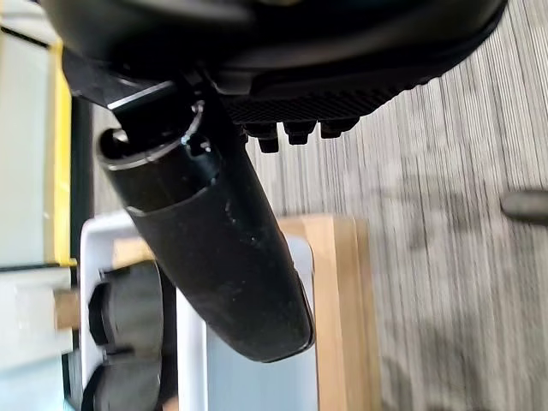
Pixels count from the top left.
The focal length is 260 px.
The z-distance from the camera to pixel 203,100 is 0.056m.
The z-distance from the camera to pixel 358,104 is 0.067m.
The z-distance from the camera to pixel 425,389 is 0.576m.
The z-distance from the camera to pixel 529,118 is 0.496m.
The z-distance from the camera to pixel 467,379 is 0.531m.
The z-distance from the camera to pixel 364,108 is 0.069m.
